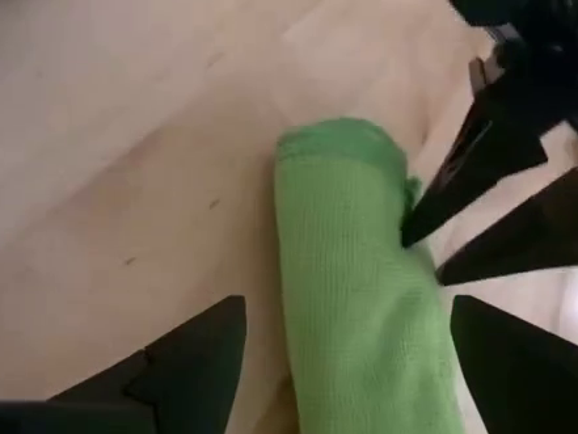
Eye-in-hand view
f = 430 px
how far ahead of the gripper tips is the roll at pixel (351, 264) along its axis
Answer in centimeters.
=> 4.4 cm
